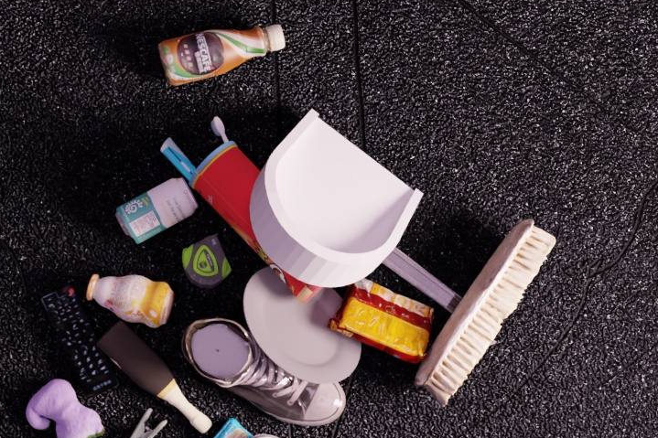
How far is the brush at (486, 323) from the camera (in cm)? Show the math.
Edges: (539, 228), (430, 392)
Actual size across the line of sight ≈ 26.0 cm
Size in the image = sqrt((539 - 430)^2 + (392 - 228)^2) = 197 px
Focal length ≈ 840 px
Distance from the camera = focal length * actual size / size in the image = 840 * 26.0 / 197 = 110.9 cm
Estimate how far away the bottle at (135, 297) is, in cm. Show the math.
Edges: (87, 287), (171, 308)
Actual size across the line of sight ≈ 11.4 cm
Size in the image = sqrt((171 - 87)^2 + (308 - 287)^2) = 87 px
Distance from the camera = focal length * actual size / size in the image = 840 * 11.4 / 87 = 110.1 cm
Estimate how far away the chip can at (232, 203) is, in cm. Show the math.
Edges: (204, 161), (321, 290)
Actual size across the line of sight ≈ 22.4 cm
Size in the image = sqrt((321 - 204)^2 + (290 - 161)^2) = 174 px
Distance from the camera = focal length * actual size / size in the image = 840 * 22.4 / 174 = 108.1 cm
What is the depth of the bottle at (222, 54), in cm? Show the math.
Edges: (162, 65), (283, 34)
Actual size across the line of sight ≈ 16.9 cm
Size in the image = sqrt((283 - 162)^2 + (65 - 34)^2) = 125 px
Distance from the camera = focal length * actual size / size in the image = 840 * 16.9 / 125 = 113.6 cm
